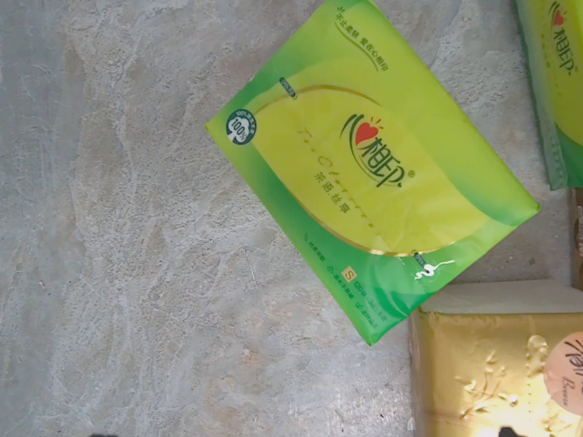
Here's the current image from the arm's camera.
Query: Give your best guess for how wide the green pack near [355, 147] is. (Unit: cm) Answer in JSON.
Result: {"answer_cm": 12.4}
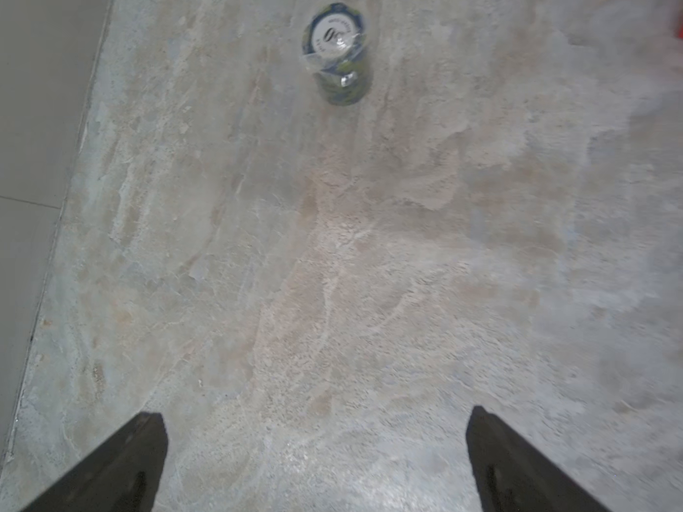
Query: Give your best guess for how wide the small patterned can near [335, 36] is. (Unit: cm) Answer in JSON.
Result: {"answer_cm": 3.7}
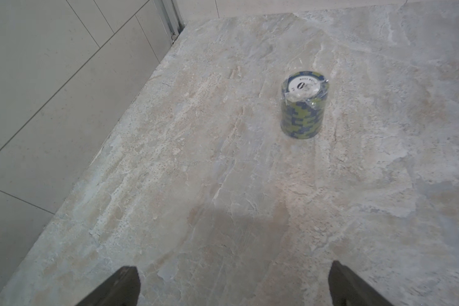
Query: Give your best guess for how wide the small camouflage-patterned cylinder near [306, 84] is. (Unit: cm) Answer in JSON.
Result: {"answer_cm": 3.6}
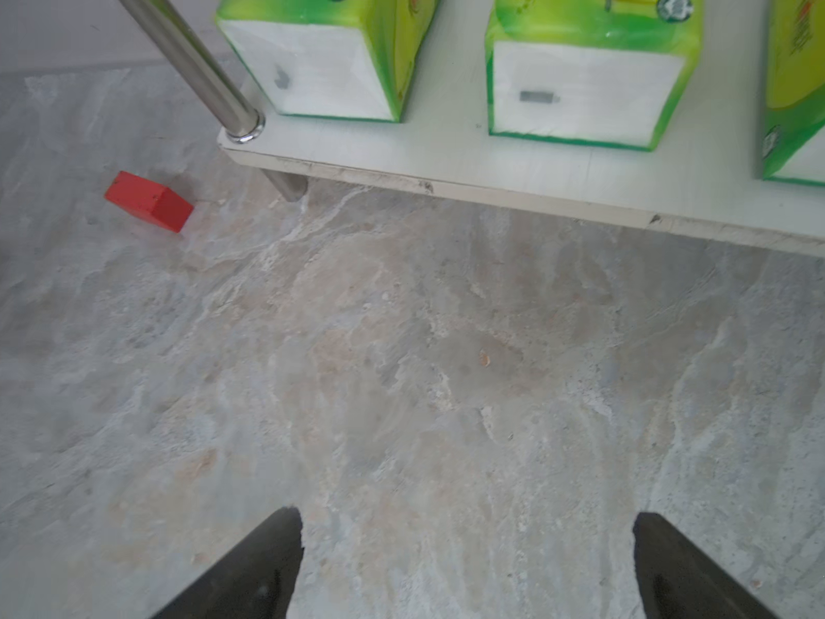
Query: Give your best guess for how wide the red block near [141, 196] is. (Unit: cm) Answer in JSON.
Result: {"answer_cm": 3.3}
